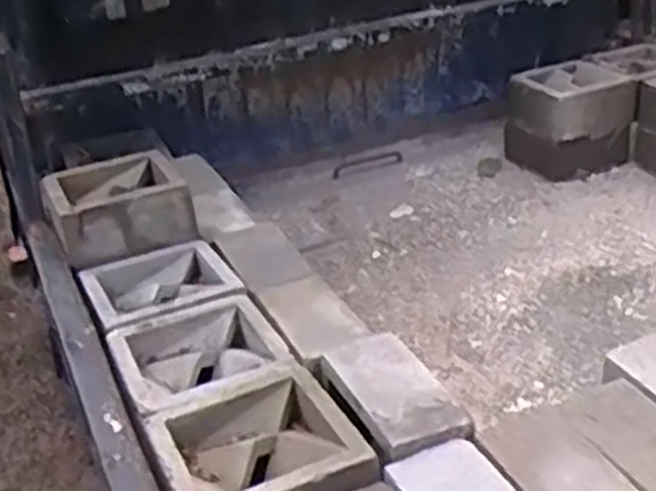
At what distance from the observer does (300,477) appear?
2.900 feet

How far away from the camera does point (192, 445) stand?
38.86 inches

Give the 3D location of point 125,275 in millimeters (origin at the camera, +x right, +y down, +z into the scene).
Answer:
(-295, 43, 1312)

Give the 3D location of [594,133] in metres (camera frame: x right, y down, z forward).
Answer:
(0.557, -0.235, 1.861)

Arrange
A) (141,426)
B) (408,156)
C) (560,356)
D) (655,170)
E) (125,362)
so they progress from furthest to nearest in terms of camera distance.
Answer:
(408,156)
(655,170)
(560,356)
(125,362)
(141,426)

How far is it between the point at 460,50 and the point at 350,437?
1322mm

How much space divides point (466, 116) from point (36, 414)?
1.356 metres

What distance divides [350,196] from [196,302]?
753mm

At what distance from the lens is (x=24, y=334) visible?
2.719 metres

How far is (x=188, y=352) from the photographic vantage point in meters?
1.177

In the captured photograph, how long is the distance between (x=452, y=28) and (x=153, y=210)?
3.112 ft

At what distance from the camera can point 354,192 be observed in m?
1.922

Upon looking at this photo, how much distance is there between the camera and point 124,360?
1.124 m

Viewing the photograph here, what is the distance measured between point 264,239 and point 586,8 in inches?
42.99

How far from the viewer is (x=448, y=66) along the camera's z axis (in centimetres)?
206.6

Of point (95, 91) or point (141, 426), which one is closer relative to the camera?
point (141, 426)

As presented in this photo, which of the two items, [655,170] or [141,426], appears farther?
[655,170]

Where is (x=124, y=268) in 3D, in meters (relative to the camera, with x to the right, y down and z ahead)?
(-0.297, 0.034, 1.313)

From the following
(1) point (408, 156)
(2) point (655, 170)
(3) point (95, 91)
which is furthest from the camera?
(1) point (408, 156)

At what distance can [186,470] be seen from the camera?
36.73 inches

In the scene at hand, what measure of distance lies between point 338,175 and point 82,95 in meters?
0.592

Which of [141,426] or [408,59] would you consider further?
[408,59]

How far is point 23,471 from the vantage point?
2221 mm
